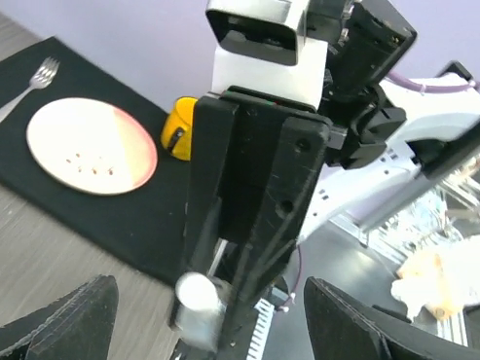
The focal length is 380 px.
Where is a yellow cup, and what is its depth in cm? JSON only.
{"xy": [175, 140], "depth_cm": 67.2}
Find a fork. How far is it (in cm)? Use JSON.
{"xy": [41, 78], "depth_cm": 66.9}
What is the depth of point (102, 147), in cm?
64.7
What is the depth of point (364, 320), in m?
0.09
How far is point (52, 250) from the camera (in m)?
0.52
